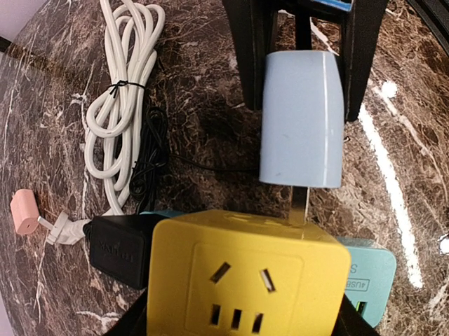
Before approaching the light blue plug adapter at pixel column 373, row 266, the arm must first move 7.6 cm right and 0.1 cm up.
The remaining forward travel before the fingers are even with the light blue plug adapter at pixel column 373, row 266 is 0.8 cm.
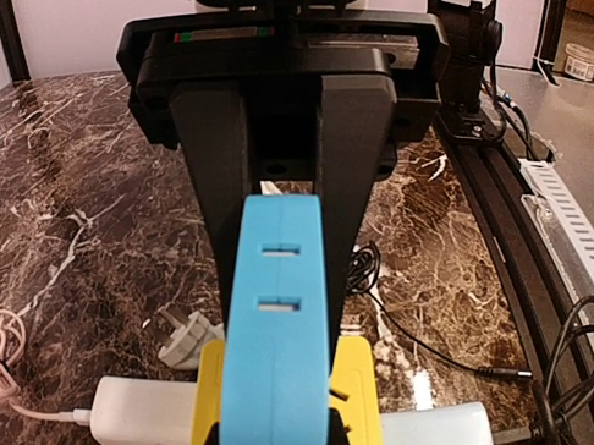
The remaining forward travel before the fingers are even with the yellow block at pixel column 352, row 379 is 3.0 cm.
